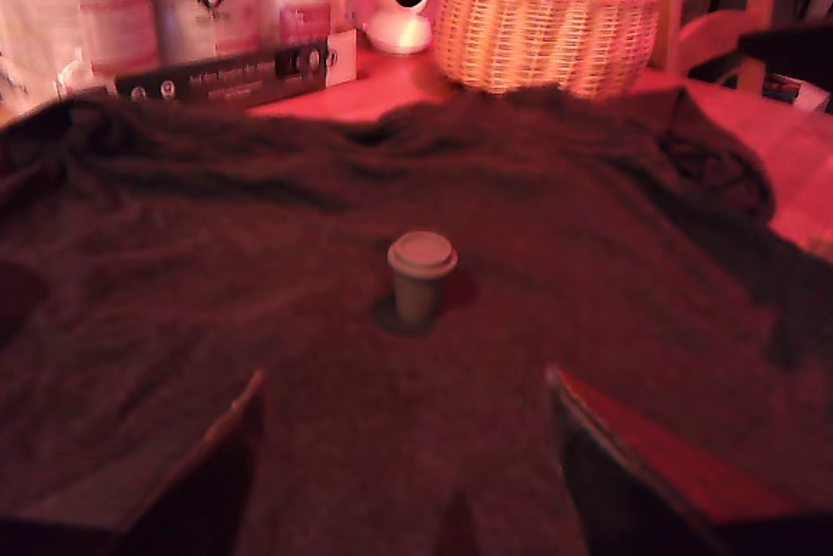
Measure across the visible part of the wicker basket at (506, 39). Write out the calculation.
Actual span ≈ 21.2 cm
Edges: (440, 15), (653, 41)
Span in the image = √((653 − 440)² + (41 − 15)²) = 215 px
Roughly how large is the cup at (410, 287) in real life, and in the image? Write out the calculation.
Actual span ≈ 4.8 cm
Edges: (399, 318), (431, 233)
Span in the image = √((431 − 399)² + (318 − 233)²) = 91 px
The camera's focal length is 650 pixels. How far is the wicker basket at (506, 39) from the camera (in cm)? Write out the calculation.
Distance from the camera = focal length × actual span ÷ span in the image = 650 × 21.2 ÷ 215 = 64.1 cm
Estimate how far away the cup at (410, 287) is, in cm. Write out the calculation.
Distance from the camera = focal length × actual span ÷ span in the image = 650 × 4.8 ÷ 91 = 34.3 cm
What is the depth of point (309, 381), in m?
0.300
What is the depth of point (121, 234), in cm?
39.7
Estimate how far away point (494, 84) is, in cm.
65.1
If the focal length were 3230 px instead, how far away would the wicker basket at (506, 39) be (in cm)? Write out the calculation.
Distance from the camera = focal length × actual span ÷ span in the image = 3230 × 21.2 ÷ 215 = 318.5 cm
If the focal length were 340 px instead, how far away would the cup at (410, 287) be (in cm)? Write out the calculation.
Distance from the camera = focal length × actual span ÷ span in the image = 340 × 4.8 ÷ 91 = 17.9 cm
